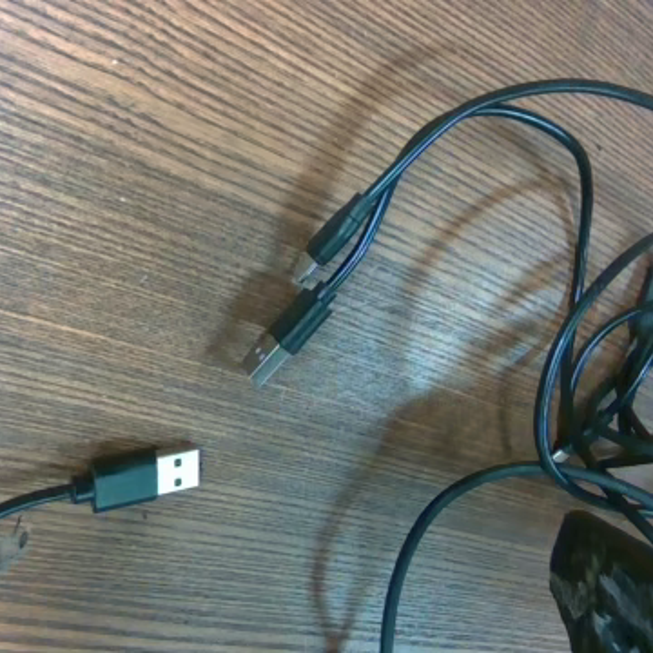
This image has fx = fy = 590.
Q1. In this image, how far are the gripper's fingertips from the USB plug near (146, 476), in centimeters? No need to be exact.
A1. roughly 7 cm

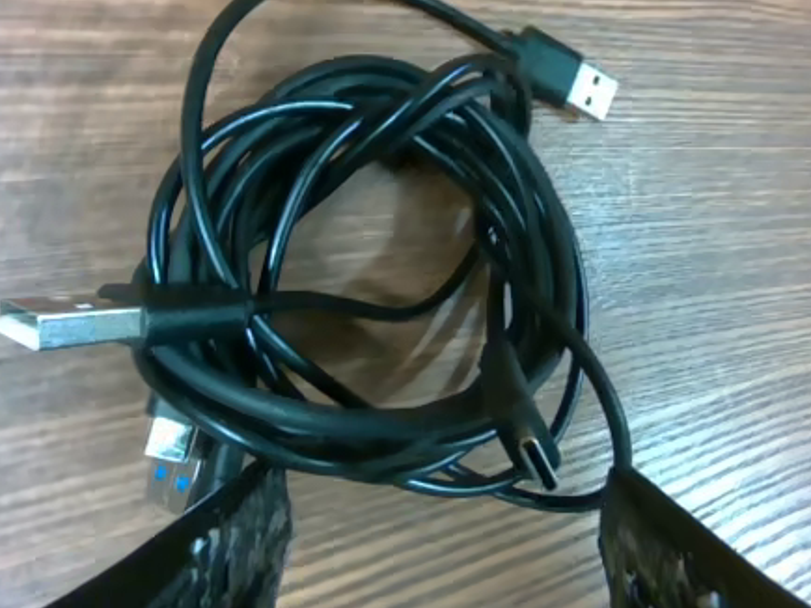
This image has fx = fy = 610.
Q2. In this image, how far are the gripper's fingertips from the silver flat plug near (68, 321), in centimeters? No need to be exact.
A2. roughly 6 cm

